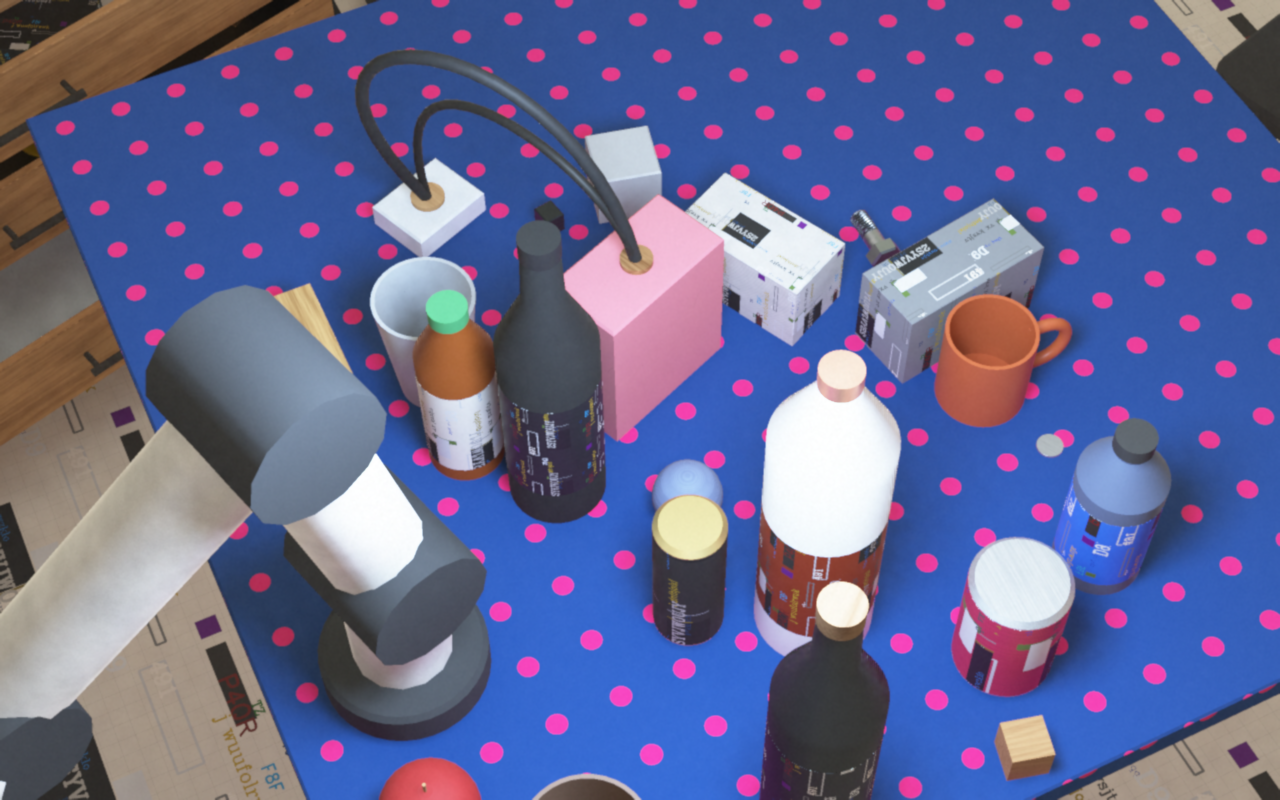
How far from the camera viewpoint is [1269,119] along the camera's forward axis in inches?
93.90

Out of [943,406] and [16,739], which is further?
[943,406]

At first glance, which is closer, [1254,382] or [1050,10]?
[1254,382]

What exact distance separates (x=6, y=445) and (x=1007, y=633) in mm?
1674

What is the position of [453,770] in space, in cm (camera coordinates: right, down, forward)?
(-12.8, 25.4, 140.6)

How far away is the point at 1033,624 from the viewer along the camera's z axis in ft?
4.623

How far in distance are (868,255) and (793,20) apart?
0.293 meters

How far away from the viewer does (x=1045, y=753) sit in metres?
1.438

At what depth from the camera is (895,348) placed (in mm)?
1636

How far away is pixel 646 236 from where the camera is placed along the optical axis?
1.562m

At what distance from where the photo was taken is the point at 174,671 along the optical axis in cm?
249.9

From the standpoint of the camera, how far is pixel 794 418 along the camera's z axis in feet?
4.335

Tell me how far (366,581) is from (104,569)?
0.567 ft

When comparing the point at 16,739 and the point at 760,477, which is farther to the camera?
the point at 760,477

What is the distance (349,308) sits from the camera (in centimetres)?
170.6

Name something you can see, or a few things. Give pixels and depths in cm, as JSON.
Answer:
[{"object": "box", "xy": [941, 281], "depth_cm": 161.4}]

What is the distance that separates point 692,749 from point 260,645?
1.086ft

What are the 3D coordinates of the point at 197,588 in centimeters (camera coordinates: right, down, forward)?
(-55.2, 23.5, 256.5)
